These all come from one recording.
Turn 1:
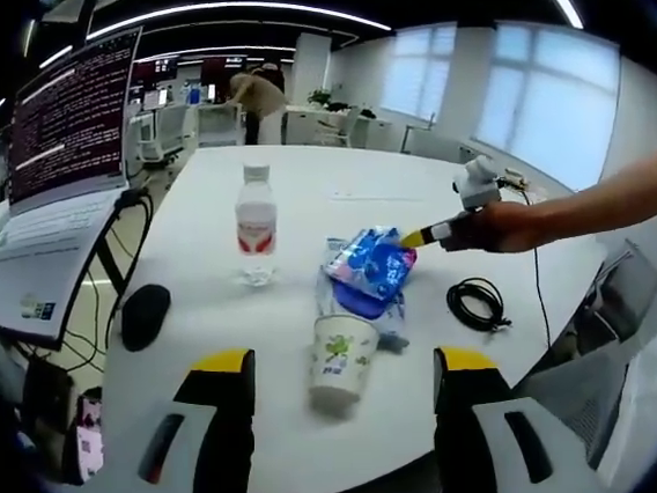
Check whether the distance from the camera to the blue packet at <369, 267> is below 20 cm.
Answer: no
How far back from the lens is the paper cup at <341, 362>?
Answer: 20.6 cm
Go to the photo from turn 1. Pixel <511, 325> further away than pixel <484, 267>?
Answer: no
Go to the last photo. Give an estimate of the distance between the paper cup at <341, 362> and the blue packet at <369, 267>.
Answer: 17.2 cm
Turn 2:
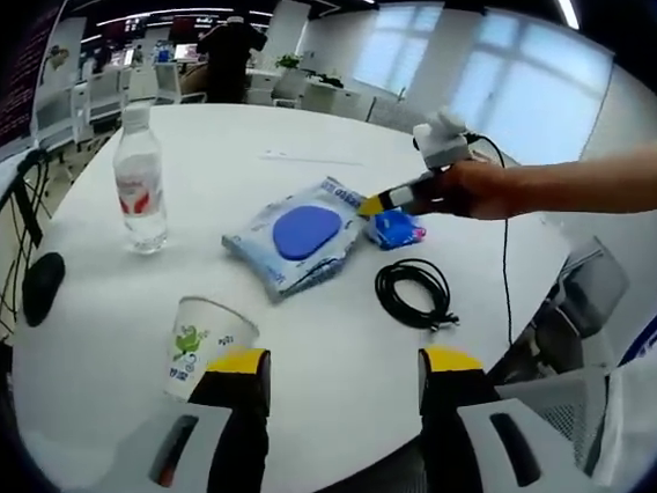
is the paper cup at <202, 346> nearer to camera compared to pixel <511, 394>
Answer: yes
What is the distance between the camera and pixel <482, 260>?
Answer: 44.5 cm
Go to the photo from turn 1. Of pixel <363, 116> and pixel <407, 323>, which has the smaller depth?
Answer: pixel <407, 323>
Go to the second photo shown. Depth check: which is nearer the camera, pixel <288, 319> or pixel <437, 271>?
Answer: pixel <288, 319>
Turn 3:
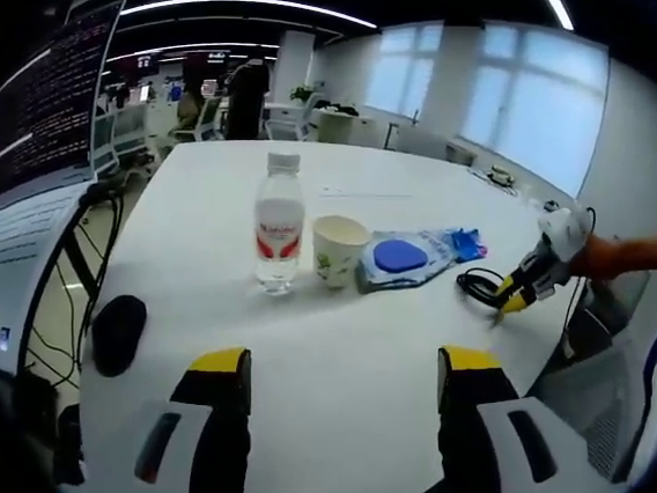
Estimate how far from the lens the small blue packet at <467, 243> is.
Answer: 48.2 cm
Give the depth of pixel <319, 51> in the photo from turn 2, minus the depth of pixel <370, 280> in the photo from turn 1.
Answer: 413.3 cm
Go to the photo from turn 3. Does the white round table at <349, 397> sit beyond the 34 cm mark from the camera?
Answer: no
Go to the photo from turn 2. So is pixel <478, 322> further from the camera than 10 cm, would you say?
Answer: yes
